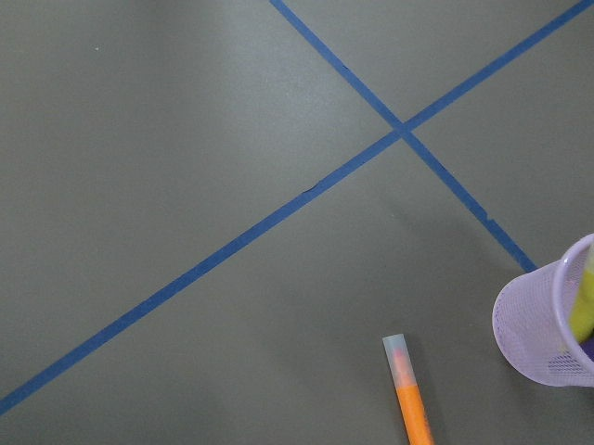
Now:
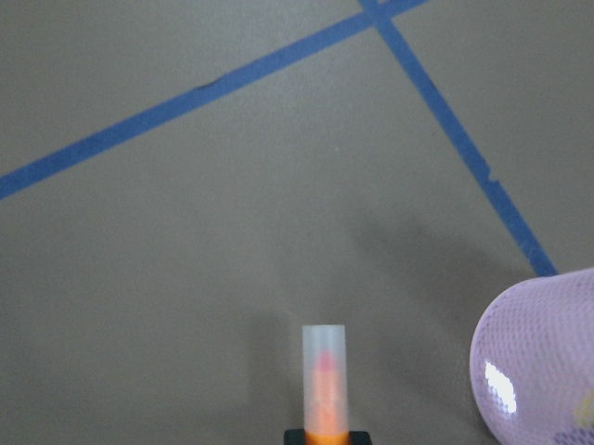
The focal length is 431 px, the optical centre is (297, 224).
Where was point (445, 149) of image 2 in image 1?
[457, 205]
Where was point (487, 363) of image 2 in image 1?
[503, 326]
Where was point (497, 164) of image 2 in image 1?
[490, 209]
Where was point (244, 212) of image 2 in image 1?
[346, 260]
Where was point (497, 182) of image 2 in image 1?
[492, 220]
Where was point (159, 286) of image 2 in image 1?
[307, 308]
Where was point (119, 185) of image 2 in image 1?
[273, 255]
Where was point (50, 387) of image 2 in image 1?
[259, 371]
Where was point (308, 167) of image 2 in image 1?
[378, 228]
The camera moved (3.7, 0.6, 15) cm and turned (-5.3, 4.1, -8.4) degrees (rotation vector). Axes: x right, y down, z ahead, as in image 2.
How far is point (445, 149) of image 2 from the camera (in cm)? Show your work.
In image 1: (457, 205)
Lens distortion: small
Corrected for the turn = (457, 205) rotated by (5.3, -4.1, 8.4) degrees = (428, 187)
Disparity in y = 187 - 149 = 38 px
Pixels from centre = 187 - 224 = -37 px
Depth = (focal length * move down - pixels from centre * move ahead) / disparity = (431 * 0.6 - (-37) * 15) / 38 = (258.6 - (-555)) / 38 = 813.6 / 38 = 21.4 cm
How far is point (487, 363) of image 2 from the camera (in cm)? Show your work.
In image 1: (503, 326)
Lens distortion: small
Corrected for the turn = (503, 326) rotated by (5.3, -4.1, 8.4) degrees = (450, 308)
Disparity in y = 308 - 363 = -55 px
Pixels from centre = 308 - 224 = 84 px
Depth = (focal length * move down - pixels from centre * move ahead) / disparity = (431 * 0.6 - 84 * 15) / (-55) = (258.6 - 1260) / (-55) = -1001.4 / (-55) = 18.2 cm
